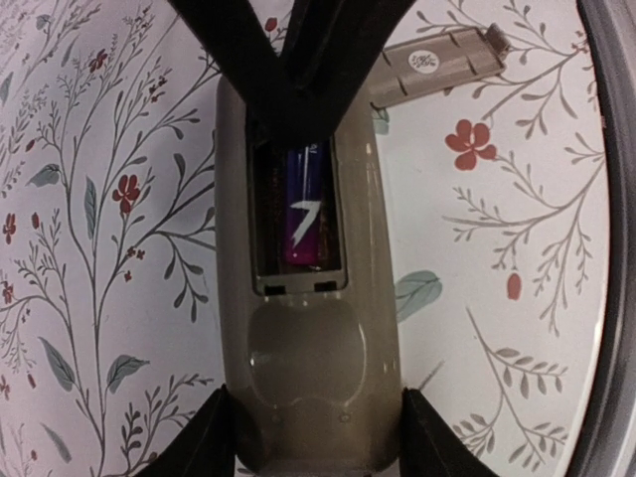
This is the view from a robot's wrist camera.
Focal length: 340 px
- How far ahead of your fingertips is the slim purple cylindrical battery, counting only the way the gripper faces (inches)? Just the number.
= 0.8
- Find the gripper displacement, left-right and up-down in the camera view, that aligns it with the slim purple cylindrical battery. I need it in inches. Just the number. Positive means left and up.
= (0.1, 2.3)
